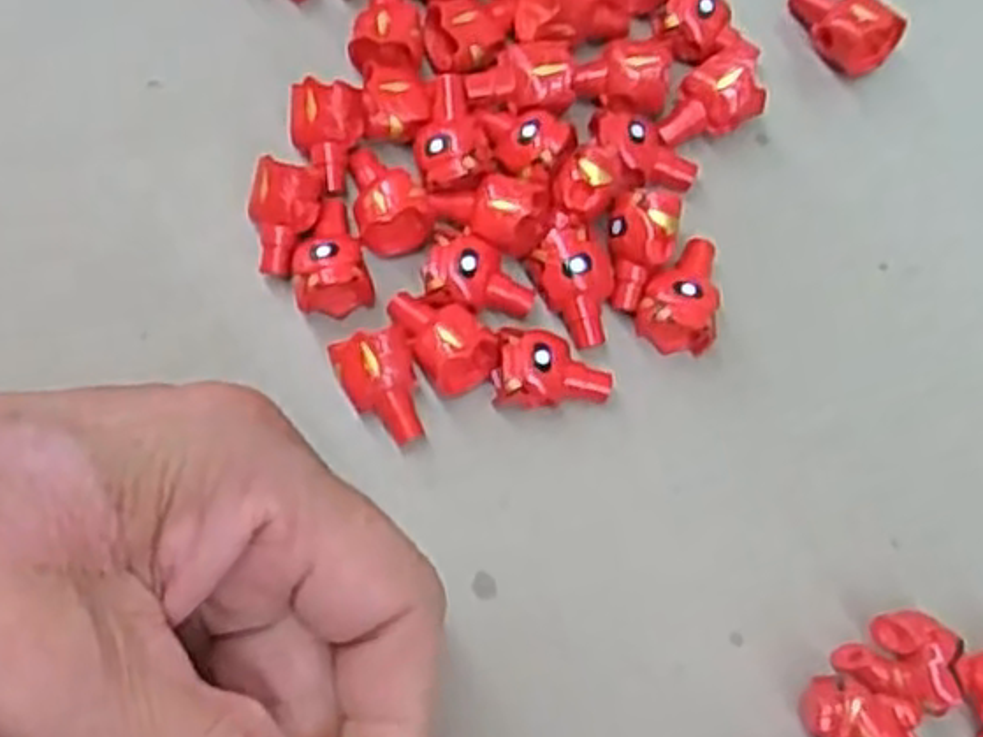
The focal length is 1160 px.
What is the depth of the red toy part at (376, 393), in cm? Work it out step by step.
Edges: (358, 331), (409, 446)
Physical size ~ 2.7 cm
Size in the image = sqrt((409 - 358)**2 + (446 - 331)**2) = 126 px
Depth = focal length * physical size / size in the image = 1160 * 2.7 / 126 = 24.9 cm
